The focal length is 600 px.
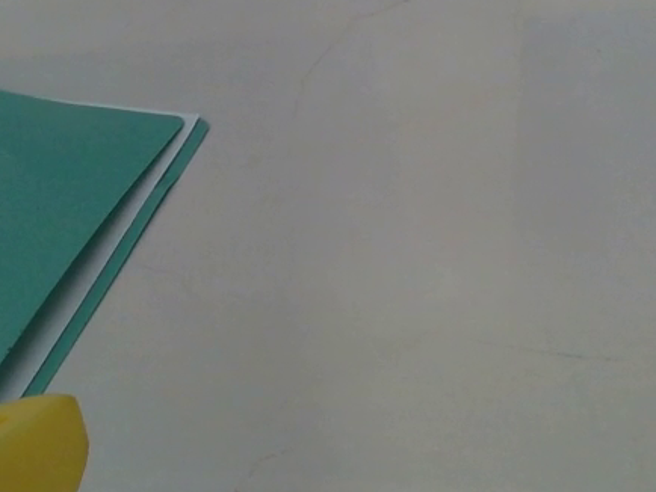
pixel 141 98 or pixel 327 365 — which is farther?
pixel 141 98

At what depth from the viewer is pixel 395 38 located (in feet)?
0.86

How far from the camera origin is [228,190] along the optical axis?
226 mm

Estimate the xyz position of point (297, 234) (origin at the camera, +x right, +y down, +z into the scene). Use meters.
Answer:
(-0.010, -0.004, 0.206)

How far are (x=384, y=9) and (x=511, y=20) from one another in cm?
6.0

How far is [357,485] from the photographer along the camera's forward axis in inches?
6.04

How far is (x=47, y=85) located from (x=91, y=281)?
0.443 ft

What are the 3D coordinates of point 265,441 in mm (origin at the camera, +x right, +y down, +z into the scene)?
(-17, 53, 165)

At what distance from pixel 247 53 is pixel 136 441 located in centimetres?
17.9

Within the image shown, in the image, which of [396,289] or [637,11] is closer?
[396,289]

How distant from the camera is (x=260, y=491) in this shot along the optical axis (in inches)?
6.22

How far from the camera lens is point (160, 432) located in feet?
0.57

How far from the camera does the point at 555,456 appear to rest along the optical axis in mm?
147

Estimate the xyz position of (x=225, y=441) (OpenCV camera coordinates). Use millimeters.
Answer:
(-28, 54, 168)

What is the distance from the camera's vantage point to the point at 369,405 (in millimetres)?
165

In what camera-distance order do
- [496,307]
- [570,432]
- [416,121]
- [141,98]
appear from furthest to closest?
[141,98] → [416,121] → [496,307] → [570,432]

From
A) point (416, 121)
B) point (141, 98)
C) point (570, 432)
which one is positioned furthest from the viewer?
point (141, 98)

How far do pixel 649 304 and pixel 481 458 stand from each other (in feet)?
0.22

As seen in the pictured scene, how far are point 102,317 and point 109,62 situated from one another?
0.15m

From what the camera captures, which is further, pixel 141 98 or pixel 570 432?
pixel 141 98

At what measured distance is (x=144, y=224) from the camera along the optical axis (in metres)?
0.22

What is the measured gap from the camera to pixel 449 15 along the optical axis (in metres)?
0.26

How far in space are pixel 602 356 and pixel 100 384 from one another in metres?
0.15
